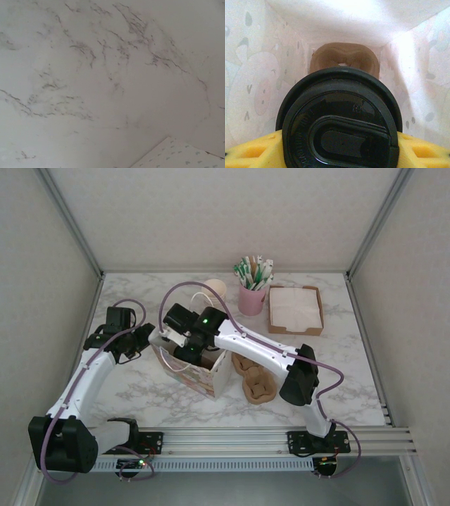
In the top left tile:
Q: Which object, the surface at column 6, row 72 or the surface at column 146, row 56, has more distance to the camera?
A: the surface at column 146, row 56
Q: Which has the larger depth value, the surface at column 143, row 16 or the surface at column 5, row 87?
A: the surface at column 143, row 16
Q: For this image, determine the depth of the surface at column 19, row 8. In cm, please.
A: about 21.1 centimeters
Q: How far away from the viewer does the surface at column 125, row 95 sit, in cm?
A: about 24.1 centimeters
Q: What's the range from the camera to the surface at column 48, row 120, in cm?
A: about 21.7 centimeters
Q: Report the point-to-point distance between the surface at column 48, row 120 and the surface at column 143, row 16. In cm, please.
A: about 13.1 centimeters
